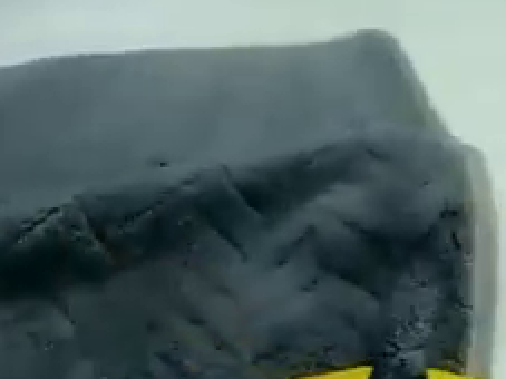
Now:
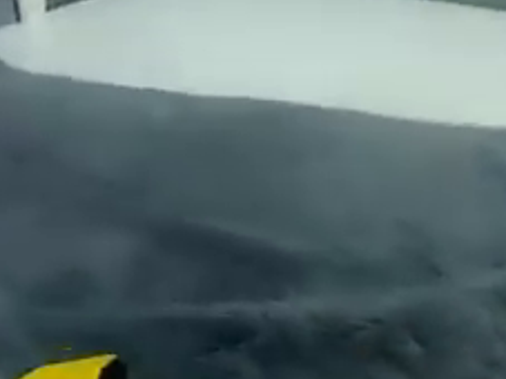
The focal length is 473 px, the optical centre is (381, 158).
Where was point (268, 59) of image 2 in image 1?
[85, 22]
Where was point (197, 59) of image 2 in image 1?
[18, 36]
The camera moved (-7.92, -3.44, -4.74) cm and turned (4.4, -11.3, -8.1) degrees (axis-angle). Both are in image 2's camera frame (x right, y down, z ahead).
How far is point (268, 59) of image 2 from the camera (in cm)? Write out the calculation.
Match in image 1: (85, 22)
Lens distortion: too large to triangulate
Estimated depth ≈ 55.4 cm
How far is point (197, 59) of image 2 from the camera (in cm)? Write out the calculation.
Match in image 1: (18, 36)
Lens distortion: too large to triangulate
Estimated depth ≈ 54.1 cm
